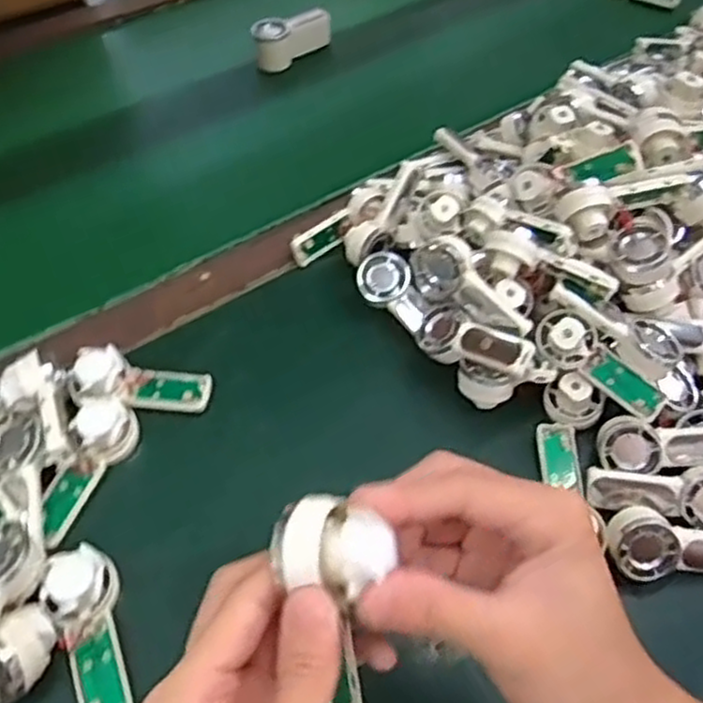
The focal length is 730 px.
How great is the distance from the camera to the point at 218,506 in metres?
0.529

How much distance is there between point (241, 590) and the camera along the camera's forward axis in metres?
0.286

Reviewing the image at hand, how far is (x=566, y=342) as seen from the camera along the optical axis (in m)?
0.478

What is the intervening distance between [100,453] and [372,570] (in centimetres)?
26.8

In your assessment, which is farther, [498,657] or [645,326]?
[645,326]

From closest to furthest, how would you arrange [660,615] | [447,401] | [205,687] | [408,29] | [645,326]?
[205,687] → [660,615] → [645,326] → [447,401] → [408,29]

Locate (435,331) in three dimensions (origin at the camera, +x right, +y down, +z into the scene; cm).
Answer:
(5.9, -1.6, 51.3)

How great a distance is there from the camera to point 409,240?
58.9cm

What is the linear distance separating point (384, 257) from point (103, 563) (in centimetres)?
27.8

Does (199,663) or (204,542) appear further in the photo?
(204,542)

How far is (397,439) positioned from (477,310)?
4.68 inches

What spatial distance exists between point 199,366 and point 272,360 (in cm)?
5.6

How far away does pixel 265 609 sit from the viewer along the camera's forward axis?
0.283 metres

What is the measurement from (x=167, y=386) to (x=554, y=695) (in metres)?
0.324

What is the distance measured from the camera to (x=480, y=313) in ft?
1.657

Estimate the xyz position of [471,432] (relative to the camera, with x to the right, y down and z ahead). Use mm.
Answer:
(89, 58, 551)

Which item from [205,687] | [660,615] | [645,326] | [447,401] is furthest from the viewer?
[447,401]

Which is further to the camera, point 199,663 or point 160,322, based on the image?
point 160,322

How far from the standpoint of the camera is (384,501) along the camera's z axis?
28.4cm

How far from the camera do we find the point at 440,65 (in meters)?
1.069

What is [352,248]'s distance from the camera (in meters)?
0.582

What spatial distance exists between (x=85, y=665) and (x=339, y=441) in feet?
0.710

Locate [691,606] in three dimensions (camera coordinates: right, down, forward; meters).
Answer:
(0.199, 0.147, 0.444)
